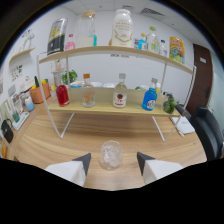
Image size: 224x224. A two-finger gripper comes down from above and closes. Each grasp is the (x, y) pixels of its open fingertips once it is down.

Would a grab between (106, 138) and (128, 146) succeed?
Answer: No

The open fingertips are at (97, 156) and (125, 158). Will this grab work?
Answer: Yes

